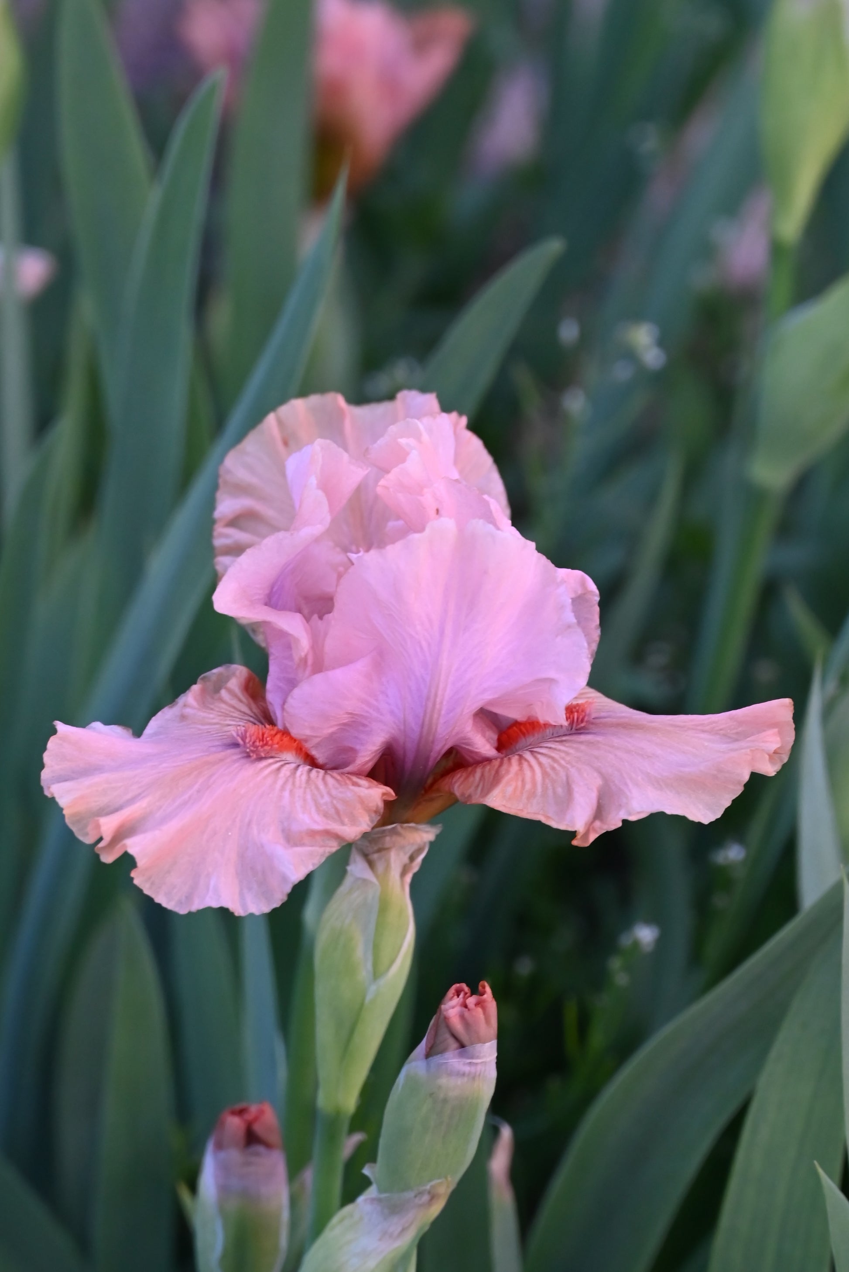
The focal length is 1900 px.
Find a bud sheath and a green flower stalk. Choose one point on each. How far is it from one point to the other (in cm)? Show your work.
Bud sheath: at (441, 1095), depth ≈ 31.0 cm
Green flower stalk: at (358, 987), depth ≈ 32.1 cm
Gap across the image ≈ 2.1 cm
Depth gap = 32.1 − 31.0 = 1.1 cm
Total distance = √(gap across the image² + depth gap²) = √(2.1² + 1.1²) = 2.4 cm
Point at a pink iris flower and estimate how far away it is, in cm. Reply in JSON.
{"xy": [383, 677], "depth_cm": 31.6}
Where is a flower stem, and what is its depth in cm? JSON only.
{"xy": [327, 1170], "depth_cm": 33.5}
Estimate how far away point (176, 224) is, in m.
0.436
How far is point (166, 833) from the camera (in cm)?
29.4
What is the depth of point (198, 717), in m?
0.320
